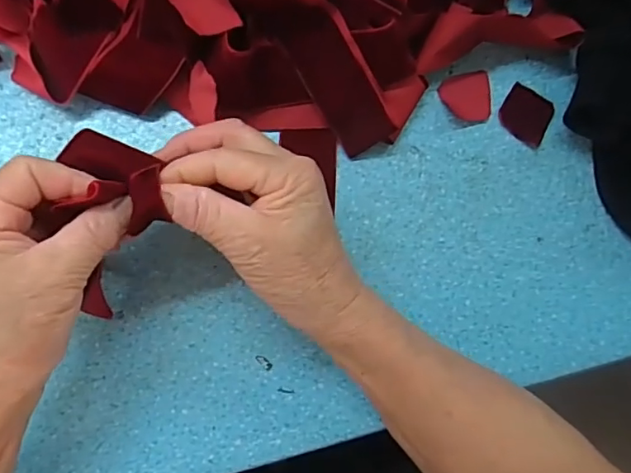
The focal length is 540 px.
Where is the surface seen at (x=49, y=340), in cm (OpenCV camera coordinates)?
(-11.7, 4.6, 24.0)

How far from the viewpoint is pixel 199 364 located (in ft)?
1.08

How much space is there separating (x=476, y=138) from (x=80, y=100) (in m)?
0.26

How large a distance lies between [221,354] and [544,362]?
0.659 feet

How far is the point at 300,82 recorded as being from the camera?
34.2 cm

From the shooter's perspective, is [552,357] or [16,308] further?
[552,357]

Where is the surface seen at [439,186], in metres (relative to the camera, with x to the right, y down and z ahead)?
(0.081, -0.033, 0.355)

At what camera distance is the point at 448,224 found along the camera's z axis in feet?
1.15

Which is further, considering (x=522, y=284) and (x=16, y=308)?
(x=522, y=284)

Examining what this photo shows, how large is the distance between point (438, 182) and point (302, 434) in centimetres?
18.0

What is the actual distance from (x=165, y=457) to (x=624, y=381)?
1.13m

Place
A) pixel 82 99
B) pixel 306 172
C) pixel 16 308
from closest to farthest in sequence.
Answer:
pixel 16 308
pixel 306 172
pixel 82 99

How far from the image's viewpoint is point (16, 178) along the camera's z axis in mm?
243

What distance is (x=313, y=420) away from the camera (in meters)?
0.33

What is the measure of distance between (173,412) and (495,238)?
22.8 centimetres

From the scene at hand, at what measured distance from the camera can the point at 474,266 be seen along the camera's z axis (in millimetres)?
348

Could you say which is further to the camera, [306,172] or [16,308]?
[306,172]

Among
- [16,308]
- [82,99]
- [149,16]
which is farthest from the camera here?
[82,99]

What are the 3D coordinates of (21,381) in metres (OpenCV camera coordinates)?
(-0.128, 0.063, 0.237)

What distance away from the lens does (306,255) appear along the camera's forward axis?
262 millimetres

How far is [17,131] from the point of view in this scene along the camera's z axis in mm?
340

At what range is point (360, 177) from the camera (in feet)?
1.15

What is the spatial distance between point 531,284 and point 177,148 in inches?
9.18
